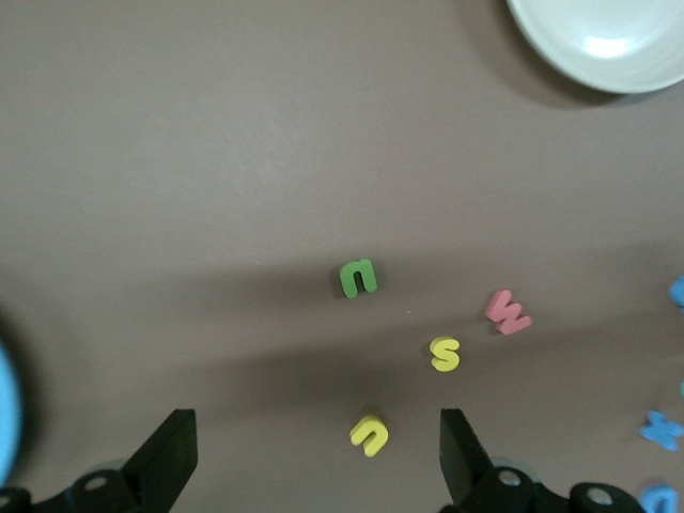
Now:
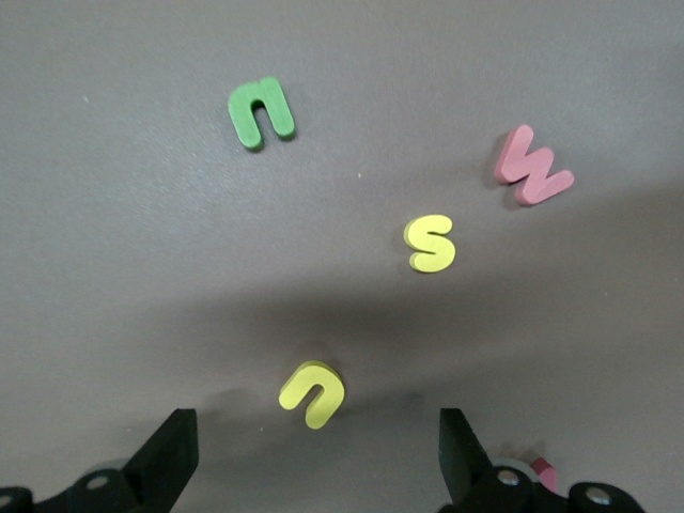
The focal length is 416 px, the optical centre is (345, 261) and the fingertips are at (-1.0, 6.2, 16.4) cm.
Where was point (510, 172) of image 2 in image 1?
[495, 316]
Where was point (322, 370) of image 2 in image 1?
[376, 423]
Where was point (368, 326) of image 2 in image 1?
[405, 399]
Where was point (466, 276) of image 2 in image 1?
[464, 374]
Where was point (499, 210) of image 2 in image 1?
[486, 336]
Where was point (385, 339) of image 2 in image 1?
[414, 406]
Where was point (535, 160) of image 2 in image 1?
[510, 310]
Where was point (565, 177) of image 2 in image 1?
[527, 320]
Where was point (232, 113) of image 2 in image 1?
[342, 277]
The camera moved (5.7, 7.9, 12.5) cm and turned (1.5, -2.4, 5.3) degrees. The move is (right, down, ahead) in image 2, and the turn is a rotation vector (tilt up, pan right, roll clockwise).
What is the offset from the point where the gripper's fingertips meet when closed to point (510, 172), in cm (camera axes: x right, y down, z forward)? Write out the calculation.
Match in image 1: (495, 316)
Lens distortion: small
With the camera's turn undone = (495, 316) rotated by (-1.5, 2.4, -5.3) degrees = (521, 313)
Parallax in y = 313 − 172 = 141 px
Pixels from centre = 313 − 261 = 52 px
Depth = (focal length × move down − pixels from centre × move ahead) ÷ parallax = (416 × 7.9 − 52 × 12.5) ÷ 141 = (3286.4 − 650) ÷ 141 = 2636.4 ÷ 141 = 18.7 cm
Right of the camera = (x − centre x) × depth ÷ focal length = (510 − 345) × 18.7 ÷ 416 = 7.4 cm
Down from the camera = (y − centre y) × depth ÷ focal length = (172 − 261) × 18.7 ÷ 416 = -4.0 cm
Offset = (right, down, depth) − fingertips = (7.4, -4.0, 18.7) − (-1.0, 6.2, 16.4) = (8.4, -10.2, 2.3) cm
Between the fingers? no
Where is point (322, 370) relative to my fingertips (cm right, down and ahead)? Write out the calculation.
Match in image 1: (376, 423)
Lens distortion: small
With the camera's turn undone = (376, 423) rotated by (-1.5, 2.4, -5.3) degrees = (410, 432)
Parallax in x = 410 − 322 = 88 px
Pixels from centre = 410 − 345 = 65 px
Depth = (focal length × move right − pixels from centre × move ahead) ÷ parallax = (416 × 5.7 − 65 × 12.5) ÷ 88 = (2371.2 − 812.5) ÷ 88 = 1558.7 ÷ 88 = 17.7 cm
Right of the camera = (x − centre x) × depth ÷ focal length = (322 − 345) × 17.7 ÷ 416 = -1.0 cm
Down from the camera = (y − centre y) × depth ÷ focal length = (370 − 261) × 17.7 ÷ 416 = 4.6 cm
Offset = (right, down, depth) − fingertips = (-1.0, 4.6, 17.7) − (-1.0, 6.2, 16.4) = (0.0, -1.6, 1.3) cm
Between the fingers? maybe
